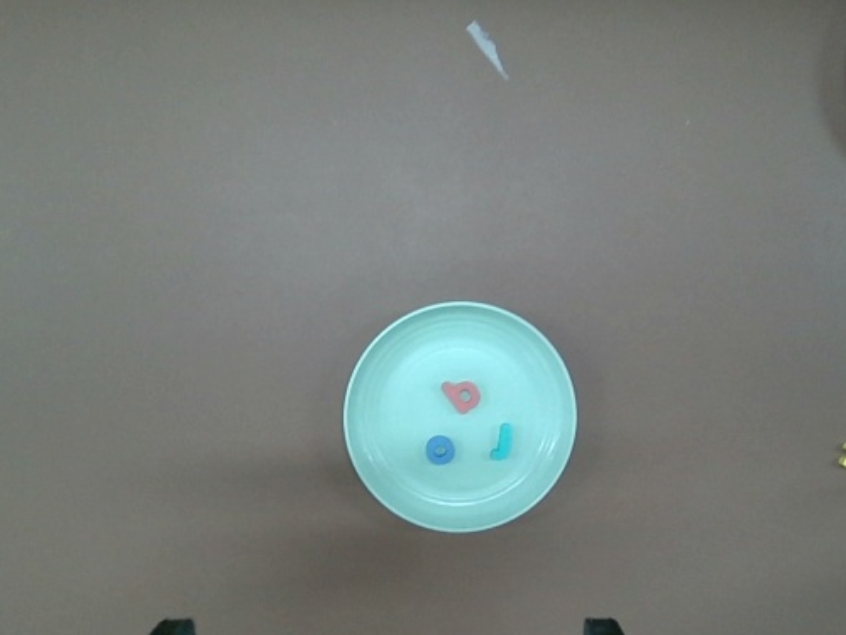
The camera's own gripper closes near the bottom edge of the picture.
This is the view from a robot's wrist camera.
[INFO] the green plate located at (396, 397) forward offset from fingertips along the approach axis: 410 millimeters
[INFO] vertical aim offset for the green plate located at (396, 397), gripper frame: up by 16 millimeters
